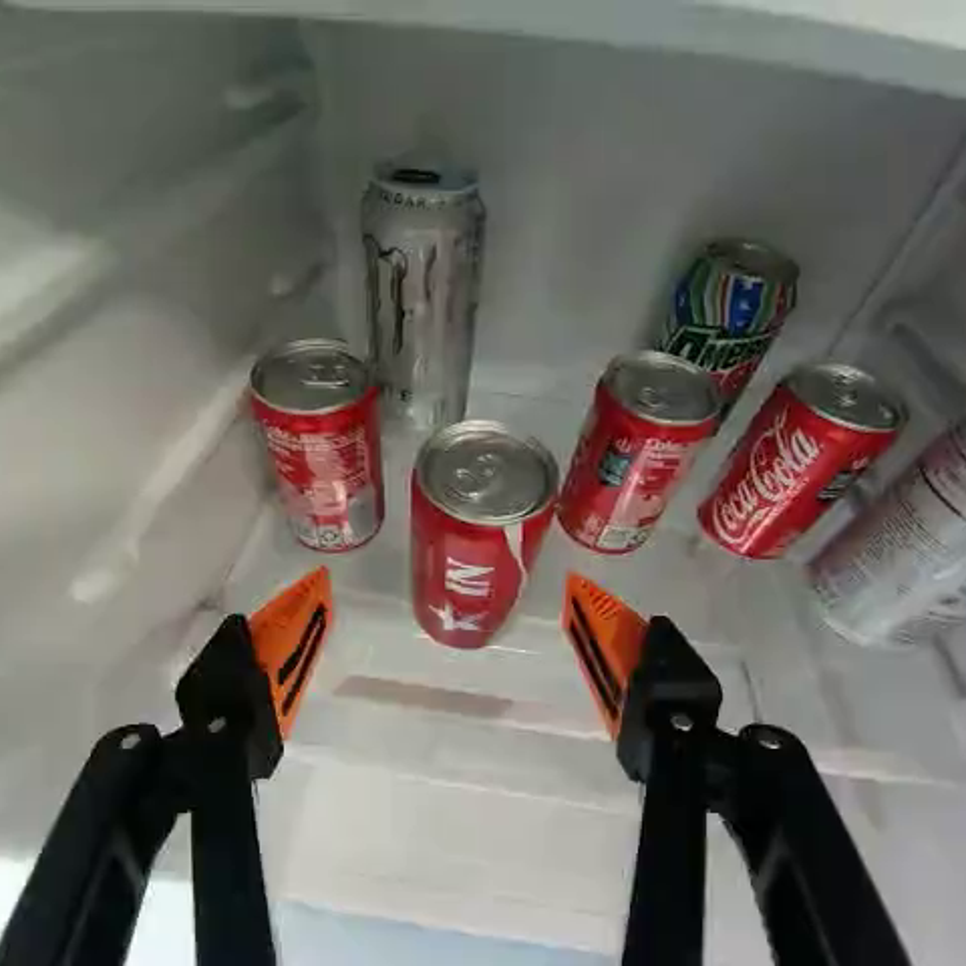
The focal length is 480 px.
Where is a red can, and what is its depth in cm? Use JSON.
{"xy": [469, 572], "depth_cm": 18.8}
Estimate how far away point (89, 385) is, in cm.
15.5
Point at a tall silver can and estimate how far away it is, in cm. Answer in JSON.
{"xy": [423, 292], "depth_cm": 25.4}
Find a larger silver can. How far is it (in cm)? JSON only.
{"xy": [952, 506], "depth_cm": 19.2}
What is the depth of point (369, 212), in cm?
23.8
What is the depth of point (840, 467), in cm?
22.7
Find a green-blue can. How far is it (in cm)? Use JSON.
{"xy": [727, 312], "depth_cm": 27.6}
